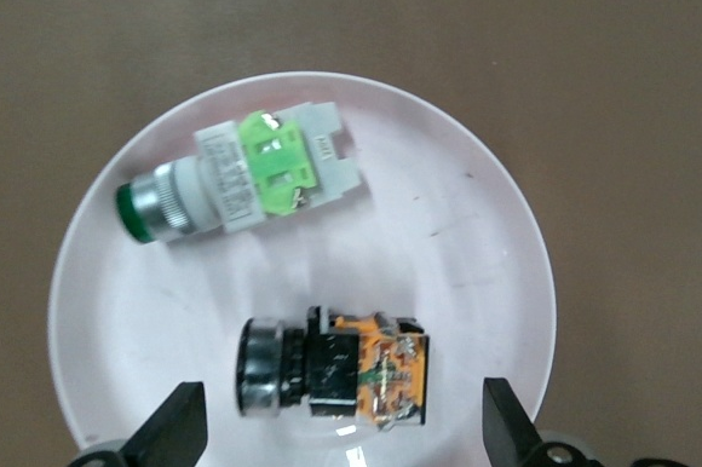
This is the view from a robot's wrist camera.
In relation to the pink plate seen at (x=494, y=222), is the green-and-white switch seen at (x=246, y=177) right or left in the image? left
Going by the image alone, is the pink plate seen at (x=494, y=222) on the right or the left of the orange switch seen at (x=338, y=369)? right
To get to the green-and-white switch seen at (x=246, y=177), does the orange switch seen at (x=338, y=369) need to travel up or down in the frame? up
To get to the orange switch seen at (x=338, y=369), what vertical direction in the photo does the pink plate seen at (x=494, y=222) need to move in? down
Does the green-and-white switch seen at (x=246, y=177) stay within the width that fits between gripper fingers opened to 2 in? yes
